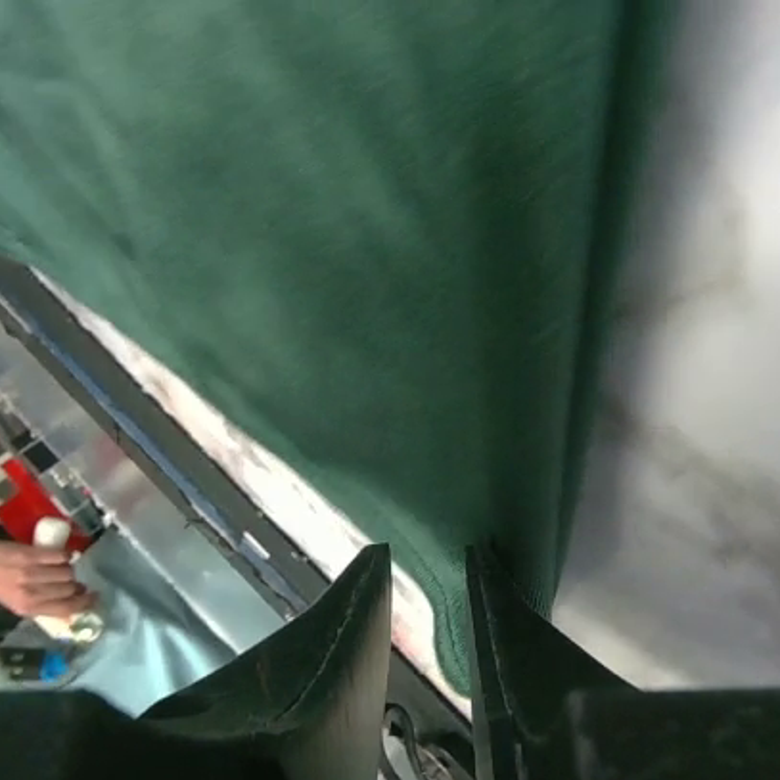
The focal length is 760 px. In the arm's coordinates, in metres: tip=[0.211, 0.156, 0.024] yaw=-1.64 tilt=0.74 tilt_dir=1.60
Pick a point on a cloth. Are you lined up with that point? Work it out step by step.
Cloth: pixel (340, 209)
Going straight down, the gripper lands at: (465, 526)
Error right in the picture ≈ -0.025 m
Error up in the picture ≈ 0.063 m
Picture right, in the arm's axes = (cos(yaw), sin(yaw)) = (cos(-1.64), sin(-1.64)) = (-0.069, -0.998)
Picture up, in the arm's axes = (-sin(yaw), cos(yaw)) = (0.998, -0.069)
Move = error right × picture right + error up × picture up = -0.025 × (-0.069, -0.998) + 0.063 × (0.998, -0.069) = (0.065, 0.021) m
Target = tip + move = (0.211, 0.156) + (0.065, 0.021) = (0.276, 0.177) m
Length of the move = √(0.065² + 0.021²) = 0.068 m
Lined up (within 0.02 m)? 0.068 ≥ 0.02, so no
